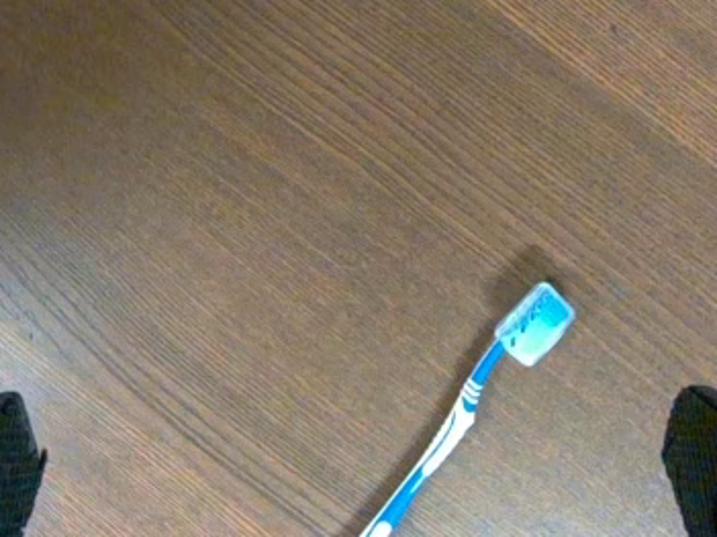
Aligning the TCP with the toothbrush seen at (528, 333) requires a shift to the right.
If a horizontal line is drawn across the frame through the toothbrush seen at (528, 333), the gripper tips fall below it.
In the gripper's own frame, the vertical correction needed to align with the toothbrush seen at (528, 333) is 13 cm down.
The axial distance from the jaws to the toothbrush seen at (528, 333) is 19 cm.
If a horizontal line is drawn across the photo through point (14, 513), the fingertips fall above it.
